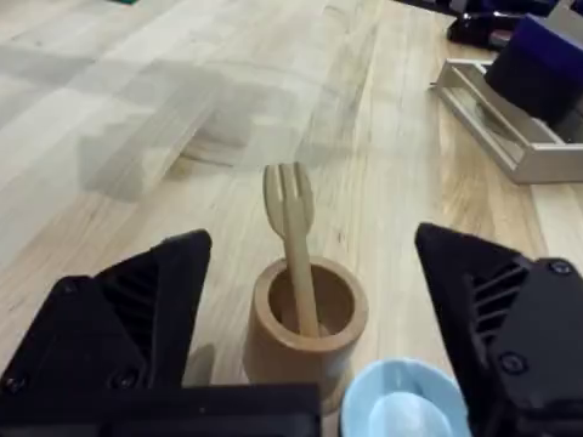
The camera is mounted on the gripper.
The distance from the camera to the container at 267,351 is 0.21 m.
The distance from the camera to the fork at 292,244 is 0.22 m.
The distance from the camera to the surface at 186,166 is 0.36 m.
